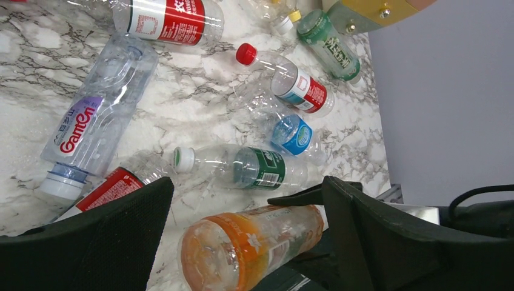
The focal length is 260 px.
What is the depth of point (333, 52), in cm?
57.1
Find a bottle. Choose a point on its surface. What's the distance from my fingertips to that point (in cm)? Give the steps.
Where the fingertips would meet: at (246, 181), depth ≈ 14.9 cm
Bottle: at (80, 147), depth ≈ 24.4 cm
Forward = object depth − fingertip depth = 24.4 − 14.9 = 9.5 cm
Right of the fingertips ≈ -16.0 cm
Down from the fingertips ≈ -2.0 cm
Straight-line distance = √(forward² + right² + down²) = √(9.5² + (-16.0)² + (-2.0)²) = 18.7 cm
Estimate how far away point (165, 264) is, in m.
0.335
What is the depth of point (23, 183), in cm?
25.1
